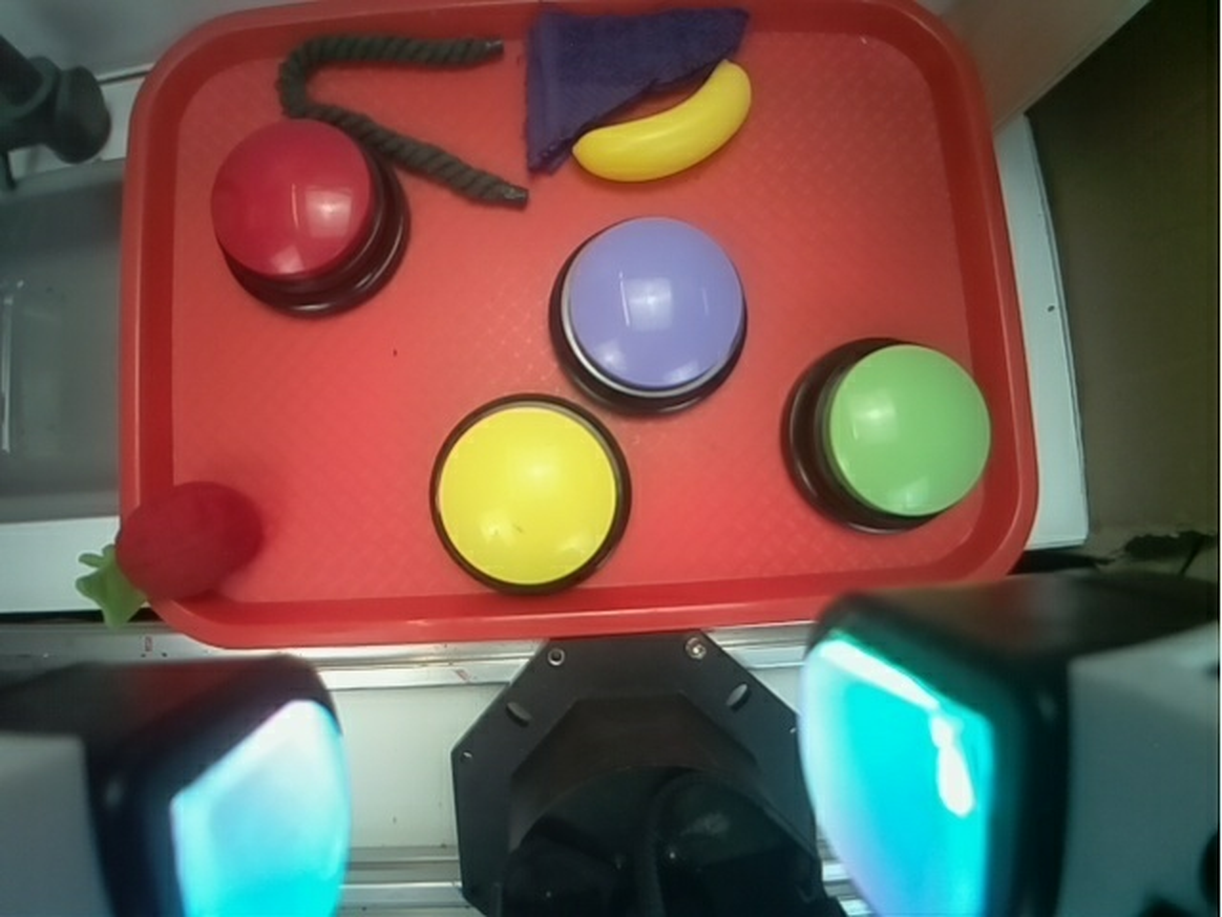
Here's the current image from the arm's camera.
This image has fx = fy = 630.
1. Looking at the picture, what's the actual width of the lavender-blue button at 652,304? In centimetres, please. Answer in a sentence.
From the image, the width of the lavender-blue button at 652,304 is estimated at 7.9 centimetres.
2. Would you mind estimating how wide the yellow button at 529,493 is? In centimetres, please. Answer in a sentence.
The estimated width of the yellow button at 529,493 is 8.4 centimetres.
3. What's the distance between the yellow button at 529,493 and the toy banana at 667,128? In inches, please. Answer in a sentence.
The distance separating the yellow button at 529,493 and the toy banana at 667,128 is roughly 7.0 inches.
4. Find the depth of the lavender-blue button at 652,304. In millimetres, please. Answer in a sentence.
The lavender-blue button at 652,304 has a depth from the camera of 266 millimetres.
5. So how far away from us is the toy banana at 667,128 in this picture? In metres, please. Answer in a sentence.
From where the picture was taken, the toy banana at 667,128 is about 0.283 metres away.
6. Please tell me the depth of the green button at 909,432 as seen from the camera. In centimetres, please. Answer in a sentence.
The depth of the green button at 909,432 is 25.8 centimetres.
